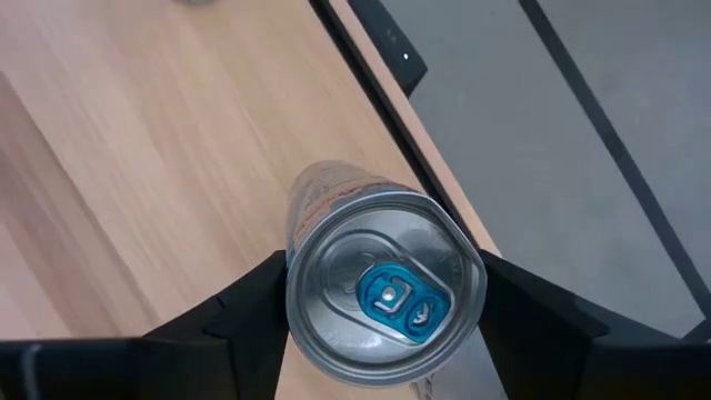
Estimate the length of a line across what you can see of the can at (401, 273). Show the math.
Real span ≈ 5.0 cm
Opposite edges: (288, 272), (485, 275)
Apparent span = √((485 − 288)² + (275 − 272)²) = 197 px
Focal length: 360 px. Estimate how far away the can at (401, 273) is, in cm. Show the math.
Depth = focal length × real span / apparent span = 360 × 5.0 / 197 = 9.1 cm
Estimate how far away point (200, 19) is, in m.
0.251
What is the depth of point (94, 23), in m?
0.238
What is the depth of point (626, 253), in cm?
136.2
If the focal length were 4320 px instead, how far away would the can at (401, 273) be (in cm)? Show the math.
Depth = focal length × real span / apparent span = 4320 × 5.0 / 197 = 109.6 cm
